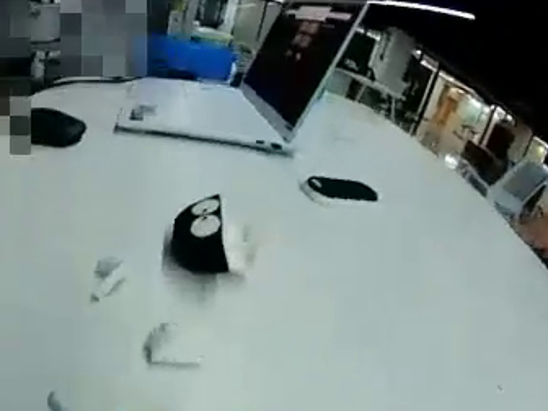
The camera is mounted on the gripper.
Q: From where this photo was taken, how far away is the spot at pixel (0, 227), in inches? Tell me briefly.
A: 8.2 in.
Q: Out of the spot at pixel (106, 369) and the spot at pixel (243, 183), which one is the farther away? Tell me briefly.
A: the spot at pixel (243, 183)
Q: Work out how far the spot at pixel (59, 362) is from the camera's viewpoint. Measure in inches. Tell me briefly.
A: Estimated at 5.7 in.
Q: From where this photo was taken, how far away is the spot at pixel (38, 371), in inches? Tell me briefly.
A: About 5.3 in.
